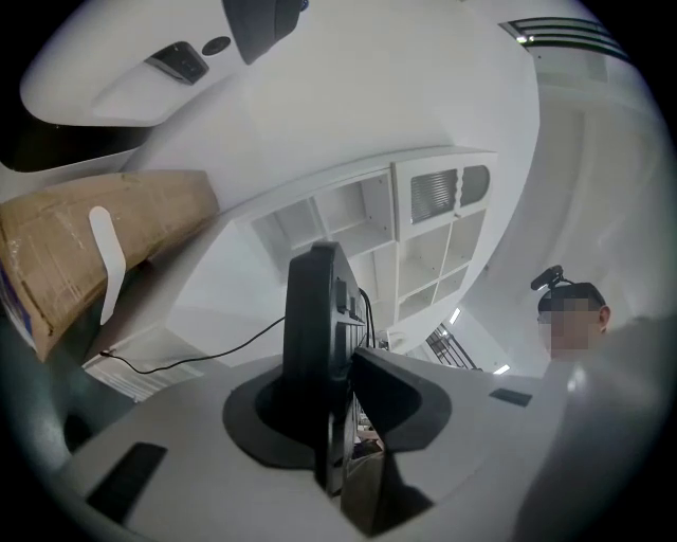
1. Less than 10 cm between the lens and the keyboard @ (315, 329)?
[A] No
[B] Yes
B
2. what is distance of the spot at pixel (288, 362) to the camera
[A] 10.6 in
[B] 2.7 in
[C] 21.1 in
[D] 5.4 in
B
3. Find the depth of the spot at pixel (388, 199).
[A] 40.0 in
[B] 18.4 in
B
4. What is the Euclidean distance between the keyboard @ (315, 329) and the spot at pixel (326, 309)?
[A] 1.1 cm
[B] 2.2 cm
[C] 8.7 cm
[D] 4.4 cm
A
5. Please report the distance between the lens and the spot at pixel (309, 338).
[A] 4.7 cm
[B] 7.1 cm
B
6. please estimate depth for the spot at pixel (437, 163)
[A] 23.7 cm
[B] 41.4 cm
B
